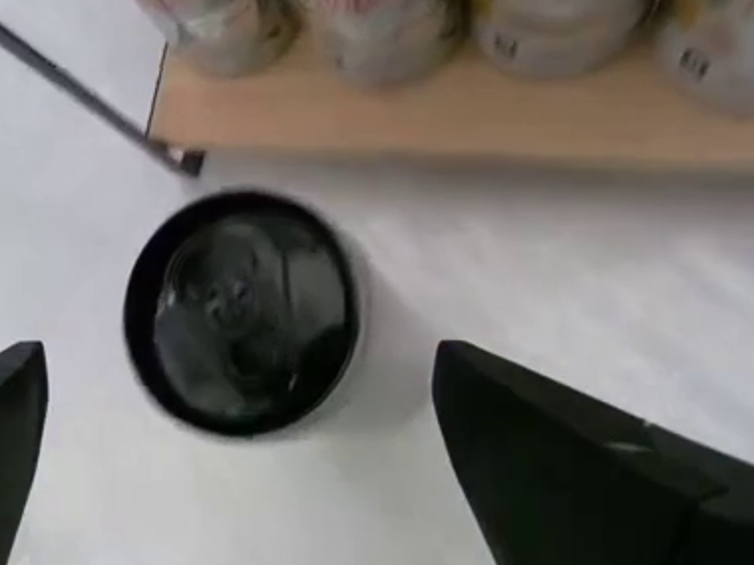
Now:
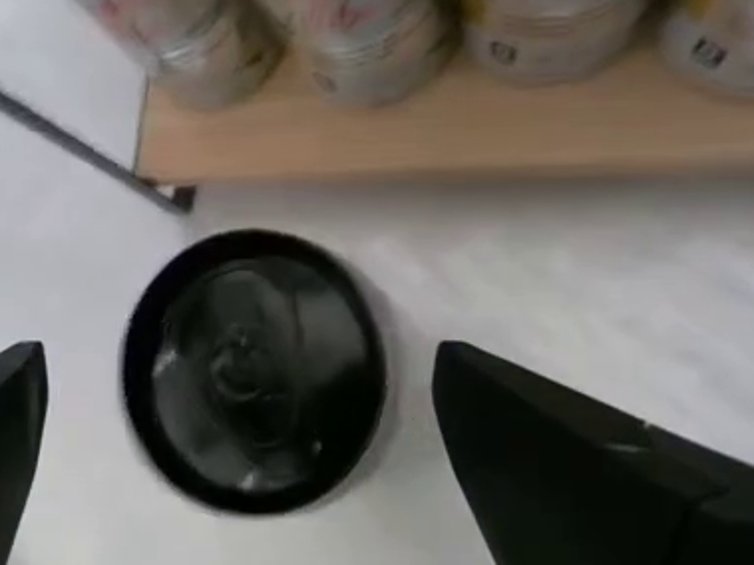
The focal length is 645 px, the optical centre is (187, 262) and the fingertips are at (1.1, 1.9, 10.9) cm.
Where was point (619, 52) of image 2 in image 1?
[615, 55]
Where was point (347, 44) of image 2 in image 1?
[360, 27]
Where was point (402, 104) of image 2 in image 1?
[410, 87]
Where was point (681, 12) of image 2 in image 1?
[673, 24]
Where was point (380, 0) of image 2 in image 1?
out of view
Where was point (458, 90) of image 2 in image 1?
[464, 78]
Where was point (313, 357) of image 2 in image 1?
[298, 310]
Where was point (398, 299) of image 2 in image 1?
[388, 274]
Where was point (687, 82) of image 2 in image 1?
[677, 88]
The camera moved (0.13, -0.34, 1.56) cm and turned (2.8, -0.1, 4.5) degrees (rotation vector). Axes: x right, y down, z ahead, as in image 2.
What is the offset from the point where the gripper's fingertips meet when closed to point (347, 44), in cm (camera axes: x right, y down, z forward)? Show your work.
In image 1: (360, 27)
Lens distortion: small
Without the rotation = (360, 27) rotated by (-2.8, 0.1, -4.5) degrees = (341, 49)
Shift in x = 341 - 347 = -6 px, too small to triangulate
Depth by eye ~ 19.7 cm
Right of the camera = (x - centre x) * depth / focal length = (347 - 187) * 19.7 / 645 = 4.9 cm
Down from the camera = (y - centre y) * depth / focal length = (44 - 262) * 19.7 / 645 = -6.7 cm
Offset = (right, down, depth) - fingertips = (4.9, -6.7, 19.7) - (1.1, 1.9, 10.9) = (3.8, -8.6, 8.8) cm
Is that point where the fingertips would close? no
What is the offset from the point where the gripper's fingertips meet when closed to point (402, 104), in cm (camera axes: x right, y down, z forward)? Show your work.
In image 1: (410, 87)
Lens distortion: small
Without the rotation = (410, 87) rotated by (-2.8, 0.1, -4.5) degrees = (395, 104)
Shift in x = 395 - 402 = -7 px, too small to triangulate
Depth by eye ~ 23.6 cm
Right of the camera = (x - centre x) * depth / focal length = (402 - 187) * 23.6 / 645 = 7.9 cm
Down from the camera = (y - centre y) * depth / focal length = (104 - 262) * 23.6 / 645 = -5.8 cm
Offset = (right, down, depth) - fingertips = (7.9, -5.8, 23.6) - (1.1, 1.9, 10.9) = (6.8, -7.7, 12.7) cm
Is that point where the fingertips would close? no
